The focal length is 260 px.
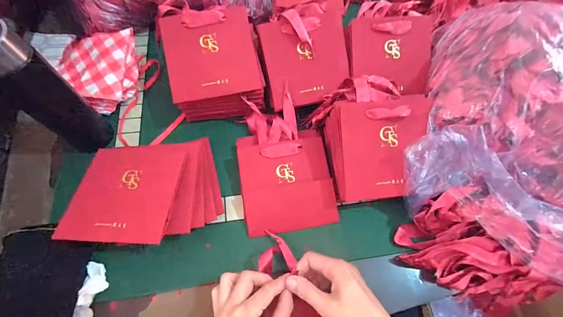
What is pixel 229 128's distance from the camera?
0.476 metres

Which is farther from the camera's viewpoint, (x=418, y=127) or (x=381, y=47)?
(x=381, y=47)

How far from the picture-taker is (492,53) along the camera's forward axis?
36.2 cm

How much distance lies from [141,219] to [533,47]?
0.554 m

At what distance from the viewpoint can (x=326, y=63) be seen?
0.448 meters

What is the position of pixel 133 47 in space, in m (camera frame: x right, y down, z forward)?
(-0.278, -0.209, 0.487)

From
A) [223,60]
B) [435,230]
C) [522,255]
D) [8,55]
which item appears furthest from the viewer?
[223,60]

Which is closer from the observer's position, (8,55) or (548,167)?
(8,55)

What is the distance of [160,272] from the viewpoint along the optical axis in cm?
36.9

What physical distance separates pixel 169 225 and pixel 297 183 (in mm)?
193

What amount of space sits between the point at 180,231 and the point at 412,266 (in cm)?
33.1

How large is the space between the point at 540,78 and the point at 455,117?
0.100 meters

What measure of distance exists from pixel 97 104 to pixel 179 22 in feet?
0.682

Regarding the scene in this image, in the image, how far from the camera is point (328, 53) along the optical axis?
0.446 meters

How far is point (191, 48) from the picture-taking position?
16.33 inches

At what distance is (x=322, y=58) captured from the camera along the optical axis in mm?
447

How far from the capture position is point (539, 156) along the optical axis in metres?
0.326

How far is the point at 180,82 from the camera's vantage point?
1.330 ft

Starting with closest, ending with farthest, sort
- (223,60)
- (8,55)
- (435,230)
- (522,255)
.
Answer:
1. (8,55)
2. (522,255)
3. (435,230)
4. (223,60)

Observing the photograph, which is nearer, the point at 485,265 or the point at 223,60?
the point at 485,265

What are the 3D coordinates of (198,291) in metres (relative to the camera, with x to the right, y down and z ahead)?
(-0.116, 0.187, 0.365)

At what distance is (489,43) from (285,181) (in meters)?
0.350

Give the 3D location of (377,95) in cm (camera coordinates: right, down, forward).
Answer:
(13.9, -9.2, 37.7)
